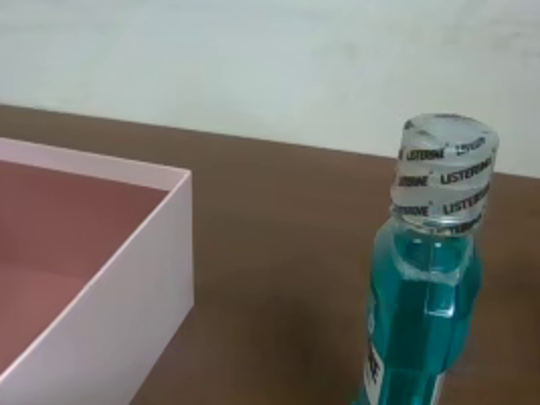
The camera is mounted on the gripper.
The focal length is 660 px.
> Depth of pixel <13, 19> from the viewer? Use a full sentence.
From the viewpoint of this photo, pixel <13, 19> is 654 mm away.
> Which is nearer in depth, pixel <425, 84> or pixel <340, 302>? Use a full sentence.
Between pixel <340, 302> and pixel <425, 84>, the nearer to the camera turns out to be pixel <340, 302>.
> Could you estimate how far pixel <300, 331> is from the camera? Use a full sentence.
In camera coordinates, pixel <300, 331> has a depth of 395 mm.
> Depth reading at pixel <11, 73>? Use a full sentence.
Relative to the camera, pixel <11, 73> sits at a depth of 683 mm.
